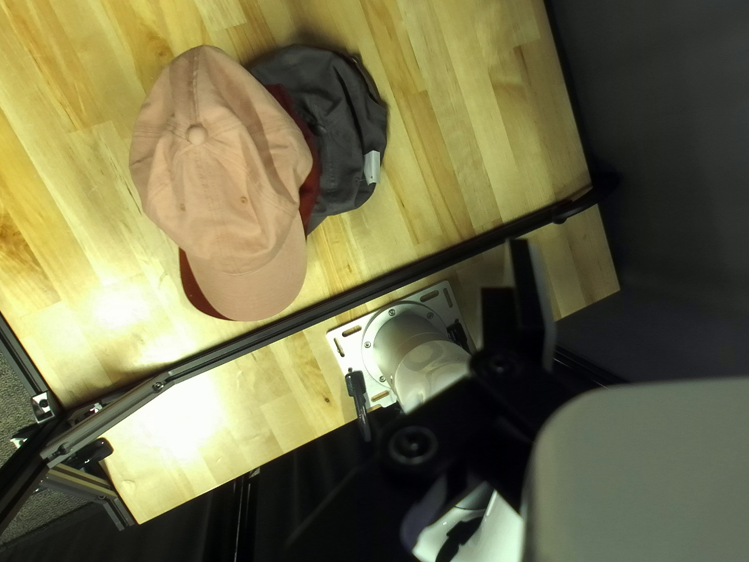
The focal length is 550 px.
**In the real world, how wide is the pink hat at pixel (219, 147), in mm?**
166 mm

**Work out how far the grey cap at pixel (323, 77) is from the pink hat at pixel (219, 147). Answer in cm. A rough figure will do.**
16 cm

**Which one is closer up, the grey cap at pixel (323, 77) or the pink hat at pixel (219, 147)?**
the pink hat

